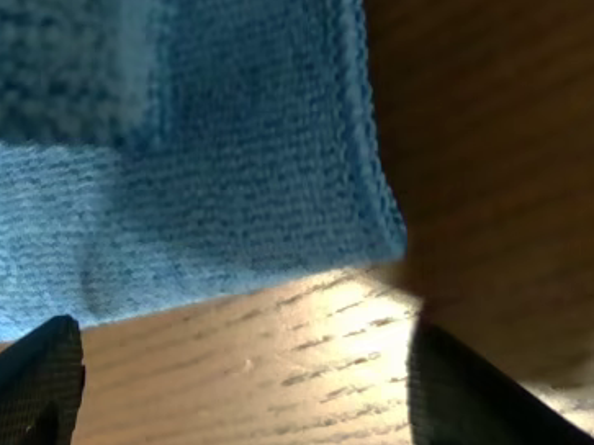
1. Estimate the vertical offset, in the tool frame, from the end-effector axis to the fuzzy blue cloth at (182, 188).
0.030 meters up.
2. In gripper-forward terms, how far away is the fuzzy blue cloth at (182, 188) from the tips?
0.010 meters.
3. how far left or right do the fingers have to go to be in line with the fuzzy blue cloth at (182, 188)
0.011 meters left.
